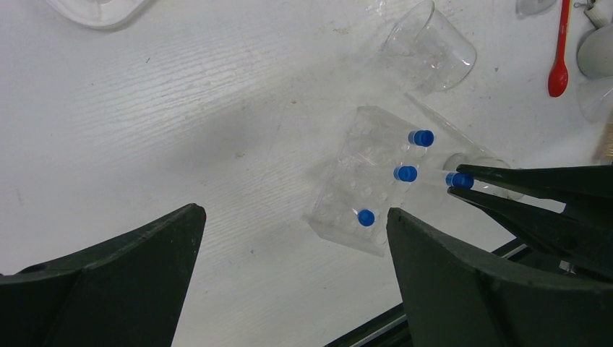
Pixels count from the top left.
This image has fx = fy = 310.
If a crop mistakenly cut the red spatula at pixel (558, 76) out of the photo, which half was removed, right or left?
a) right
b) left
a)
Does a tool sliding straight from the white lid at pixel (96, 14) to the red spatula at pixel (558, 76) move toward the image's left edge?
a) yes
b) no
b)
If each half of the frame held a separate inventory, which half's inventory, right or left, would be missing the white lid at pixel (96, 14)?
a) left
b) right
b)
At a constant speed, which of the red spatula at pixel (558, 76) or the white lid at pixel (96, 14) would the camera reach later if heading straight for it?
a) the red spatula
b) the white lid
a)
